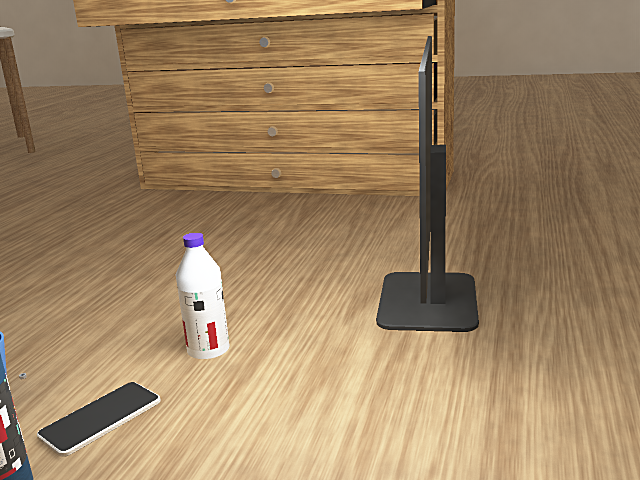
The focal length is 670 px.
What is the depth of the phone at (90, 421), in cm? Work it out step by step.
True size ≈ 15.3 cm
Opposite edges: (48, 445), (149, 390)
Size in pixels = sqrt((149 - 48)^2 + (445 - 390)^2) = 115 px
Distance = focal length * true size / size in pixels = 670 * 15.3 / 115 = 89.1 cm
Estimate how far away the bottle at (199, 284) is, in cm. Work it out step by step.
True size ≈ 20.2 cm
Opposite edges: (192, 233), (209, 357)
Size in pixels = sqrt((209 - 192)^2 + (357 - 233)^2) = 125 px
Distance = focal length * true size / size in pixels = 670 * 20.2 / 125 = 108.3 cm
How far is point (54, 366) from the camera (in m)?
1.07
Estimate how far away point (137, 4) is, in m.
1.60
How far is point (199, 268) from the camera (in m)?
1.02
